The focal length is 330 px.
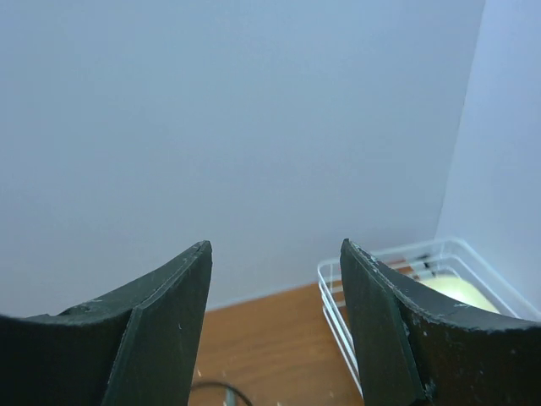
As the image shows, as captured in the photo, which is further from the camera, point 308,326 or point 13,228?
point 308,326

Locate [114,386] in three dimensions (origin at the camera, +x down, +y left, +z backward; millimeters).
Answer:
(35, 32, -65)

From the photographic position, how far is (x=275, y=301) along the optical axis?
694mm

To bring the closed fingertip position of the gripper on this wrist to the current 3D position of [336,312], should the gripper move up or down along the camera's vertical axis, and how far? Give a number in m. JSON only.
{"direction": "down", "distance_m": 0.171}

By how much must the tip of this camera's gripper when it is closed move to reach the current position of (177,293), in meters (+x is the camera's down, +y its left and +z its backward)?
(0.008, 0.028, 0.050)

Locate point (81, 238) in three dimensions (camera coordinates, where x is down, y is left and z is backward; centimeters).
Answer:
(5.0, 32.1, -54.1)

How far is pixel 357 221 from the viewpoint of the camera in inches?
26.17

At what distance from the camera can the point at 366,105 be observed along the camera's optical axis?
53.4 centimetres

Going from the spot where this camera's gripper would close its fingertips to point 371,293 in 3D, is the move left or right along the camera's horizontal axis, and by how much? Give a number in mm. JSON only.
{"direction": "right", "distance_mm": 29}

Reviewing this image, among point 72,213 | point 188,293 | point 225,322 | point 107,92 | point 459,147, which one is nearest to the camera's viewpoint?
point 188,293

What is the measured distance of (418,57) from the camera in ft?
1.672

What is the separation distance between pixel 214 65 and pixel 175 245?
31.2 cm

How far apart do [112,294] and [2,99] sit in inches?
18.56

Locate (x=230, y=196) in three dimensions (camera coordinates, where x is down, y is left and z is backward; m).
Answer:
(-0.020, 0.080, -0.566)

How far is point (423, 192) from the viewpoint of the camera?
26.20 inches

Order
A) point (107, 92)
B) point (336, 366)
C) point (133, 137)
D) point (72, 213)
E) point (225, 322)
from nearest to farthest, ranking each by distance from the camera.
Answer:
point (107, 92), point (133, 137), point (72, 213), point (336, 366), point (225, 322)

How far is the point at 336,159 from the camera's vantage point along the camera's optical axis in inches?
22.67

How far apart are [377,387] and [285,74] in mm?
456

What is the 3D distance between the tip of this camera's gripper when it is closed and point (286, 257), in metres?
0.530

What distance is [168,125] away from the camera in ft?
1.569

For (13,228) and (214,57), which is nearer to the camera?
(214,57)

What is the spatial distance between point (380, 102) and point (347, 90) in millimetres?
66

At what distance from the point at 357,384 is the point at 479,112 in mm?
491

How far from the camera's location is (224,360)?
1.959ft

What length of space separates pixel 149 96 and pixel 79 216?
0.741 feet

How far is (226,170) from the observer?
0.538 metres
